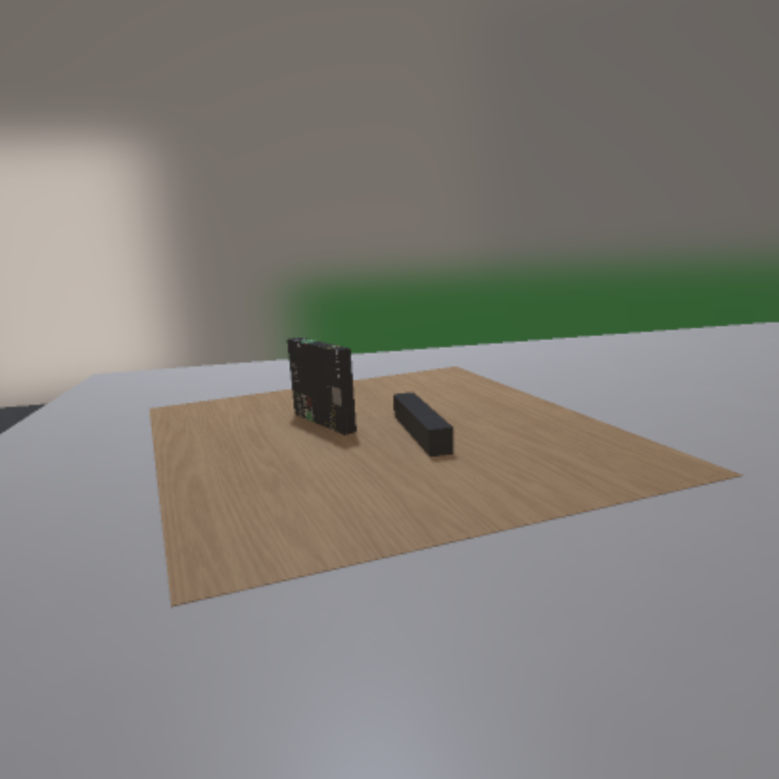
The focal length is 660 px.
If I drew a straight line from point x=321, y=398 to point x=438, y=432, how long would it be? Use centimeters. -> 15.2
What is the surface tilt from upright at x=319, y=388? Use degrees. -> 0
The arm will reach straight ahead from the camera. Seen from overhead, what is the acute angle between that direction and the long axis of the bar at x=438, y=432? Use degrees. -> 12
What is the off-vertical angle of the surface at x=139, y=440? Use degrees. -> 90
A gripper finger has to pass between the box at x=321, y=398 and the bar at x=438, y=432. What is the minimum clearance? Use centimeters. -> 4.6
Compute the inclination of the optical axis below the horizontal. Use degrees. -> 14
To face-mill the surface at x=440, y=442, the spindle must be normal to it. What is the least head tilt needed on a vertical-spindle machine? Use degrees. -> 90
